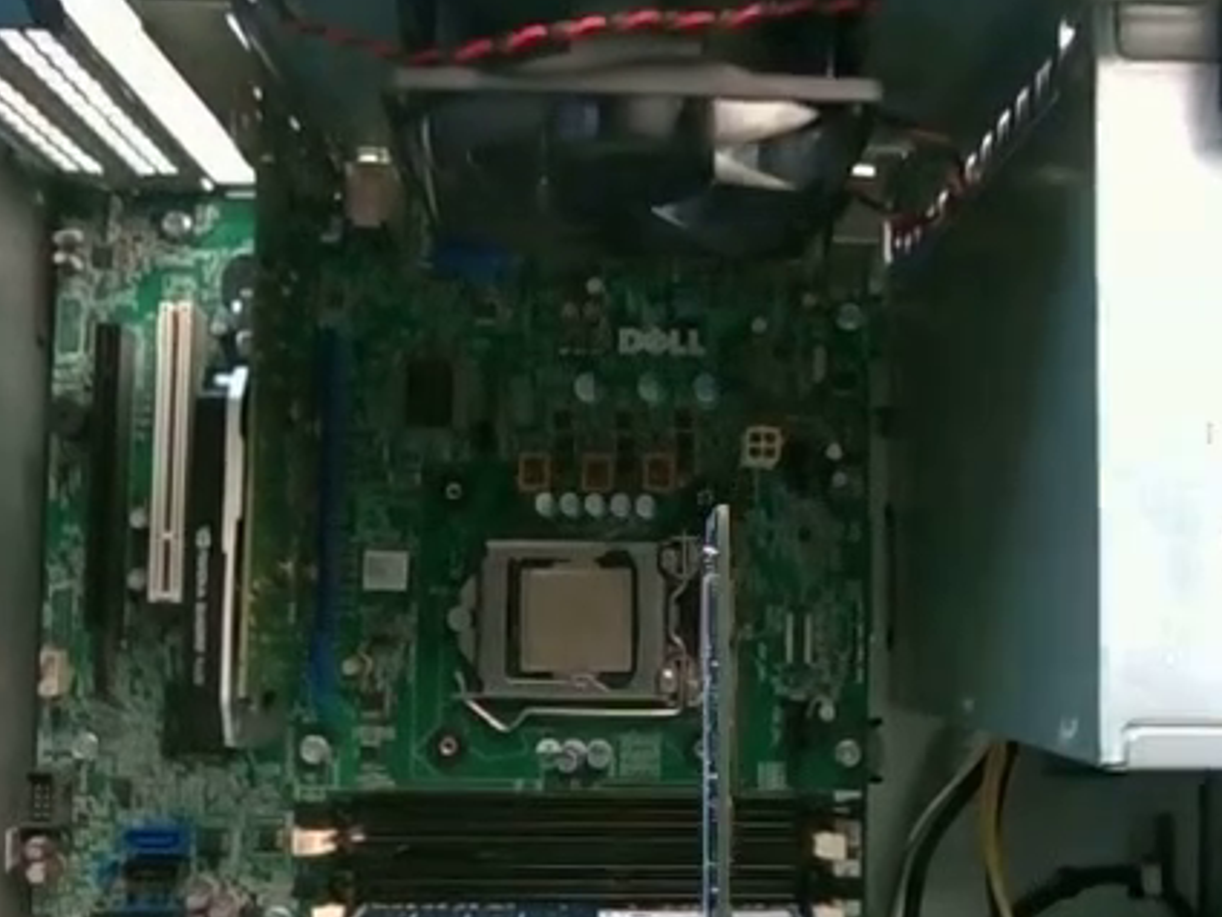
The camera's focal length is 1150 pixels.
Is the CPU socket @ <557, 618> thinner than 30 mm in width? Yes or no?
No.
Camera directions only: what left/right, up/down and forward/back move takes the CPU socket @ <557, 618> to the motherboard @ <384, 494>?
52 mm to the left / 37 mm up / 5 mm forward.
